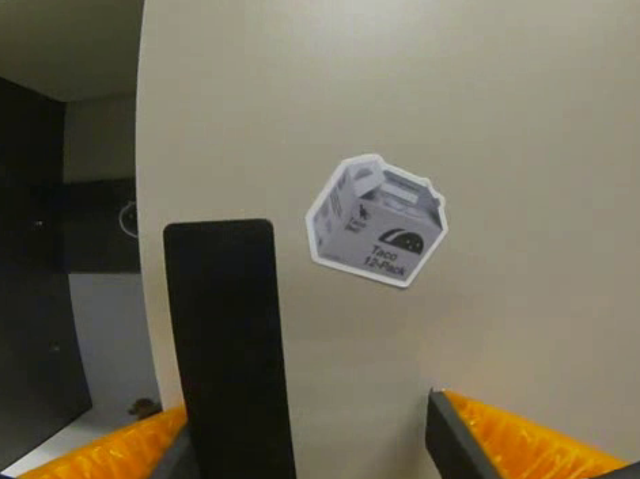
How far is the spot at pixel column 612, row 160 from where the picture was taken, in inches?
5.8 inches
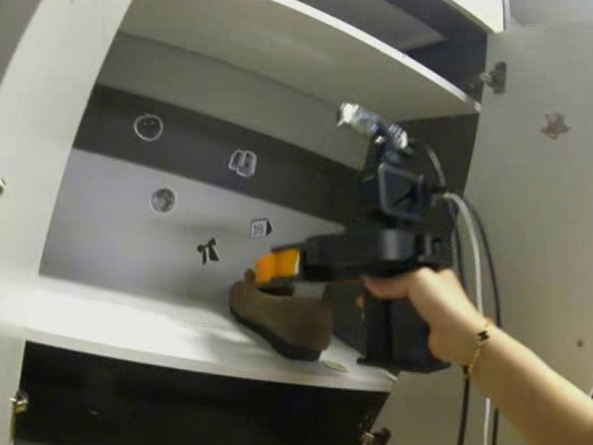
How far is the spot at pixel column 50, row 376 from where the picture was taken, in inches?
20.8 inches
